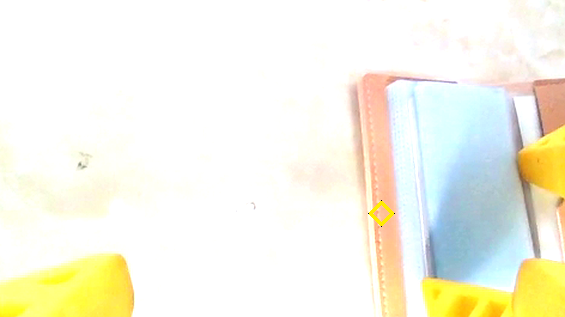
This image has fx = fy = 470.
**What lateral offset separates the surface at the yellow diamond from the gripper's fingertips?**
24 millimetres right to line up with the surface at the yellow diamond.

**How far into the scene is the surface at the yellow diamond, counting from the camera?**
190 millimetres, roughly.

